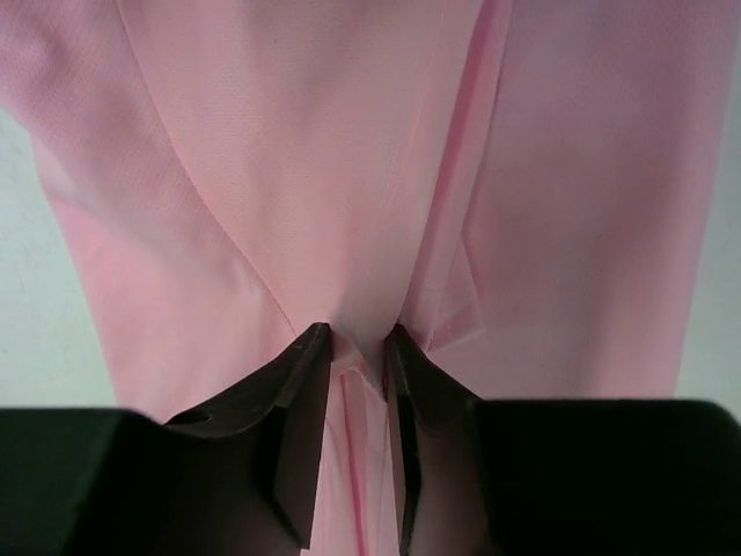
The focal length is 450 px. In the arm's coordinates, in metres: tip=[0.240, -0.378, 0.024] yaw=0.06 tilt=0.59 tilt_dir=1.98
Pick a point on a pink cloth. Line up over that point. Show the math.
Pink cloth: pixel (482, 173)
Where the gripper would land: (360, 326)
Offset right in the picture ≈ 0.037 m
Offset up in the picture ≈ 0.051 m
Picture right, in the arm's axes = (cos(yaw), sin(yaw)) = (cos(0.06), sin(0.06)) = (0.998, 0.060)
Picture up, in the arm's axes = (-sin(yaw), cos(yaw)) = (-0.060, 0.998)
Move = offset right · picture right + offset up · picture up = 0.037 · (0.998, 0.060) + 0.051 · (-0.060, 0.998) = (0.034, 0.053) m
New position = tip + move = (0.240, -0.378) + (0.034, 0.053) = (0.274, -0.325) m
Length of the move = √(0.034² + 0.053²) = 0.063 m
Lined up before the move (within 0.02 m)? 0.063 ≥ 0.02, so no
